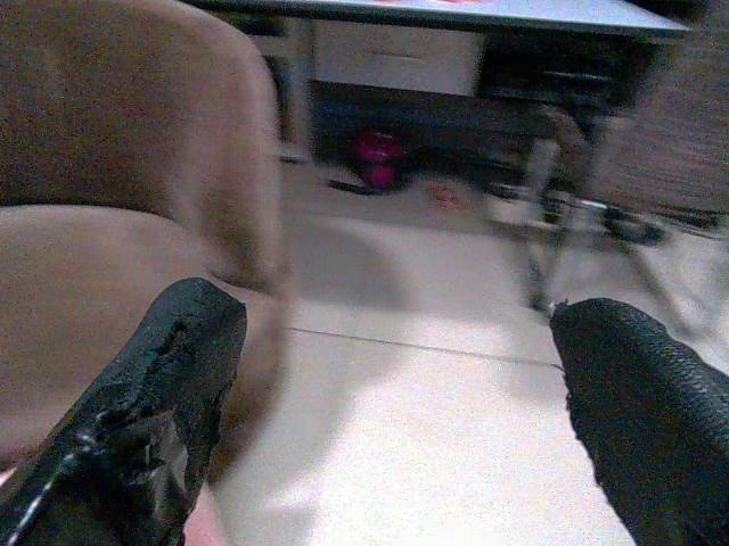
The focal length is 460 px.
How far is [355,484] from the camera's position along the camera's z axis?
33.43 inches

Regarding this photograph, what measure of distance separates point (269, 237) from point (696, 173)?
2.722 ft

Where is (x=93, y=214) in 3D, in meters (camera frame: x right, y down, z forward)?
(-0.506, -0.102, 0.872)

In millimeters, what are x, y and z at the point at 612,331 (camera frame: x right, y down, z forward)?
(44, 11, 83)

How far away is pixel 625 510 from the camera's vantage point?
7.7cm

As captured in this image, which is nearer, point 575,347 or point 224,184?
point 575,347

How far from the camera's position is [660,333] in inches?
3.10

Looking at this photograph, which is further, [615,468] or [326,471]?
[326,471]

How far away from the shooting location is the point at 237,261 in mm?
703

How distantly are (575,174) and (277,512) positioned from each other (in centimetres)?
93.5

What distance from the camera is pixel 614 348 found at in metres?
0.08

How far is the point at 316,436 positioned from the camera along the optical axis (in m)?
0.92

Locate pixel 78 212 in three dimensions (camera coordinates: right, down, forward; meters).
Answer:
(-0.538, -0.107, 0.875)

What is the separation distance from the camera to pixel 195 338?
0.07 meters

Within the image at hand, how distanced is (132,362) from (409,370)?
3.353 ft

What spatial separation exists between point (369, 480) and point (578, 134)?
2.904 ft

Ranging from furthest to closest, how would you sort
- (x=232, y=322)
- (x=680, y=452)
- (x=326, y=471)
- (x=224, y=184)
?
(x=326, y=471) → (x=224, y=184) → (x=232, y=322) → (x=680, y=452)

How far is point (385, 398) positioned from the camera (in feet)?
3.26

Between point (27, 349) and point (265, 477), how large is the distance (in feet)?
1.50

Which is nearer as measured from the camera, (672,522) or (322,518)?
(672,522)

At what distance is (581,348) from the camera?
0.09 meters

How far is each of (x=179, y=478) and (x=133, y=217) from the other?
91.1cm

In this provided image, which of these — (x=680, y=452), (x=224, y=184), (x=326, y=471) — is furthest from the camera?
(x=326, y=471)
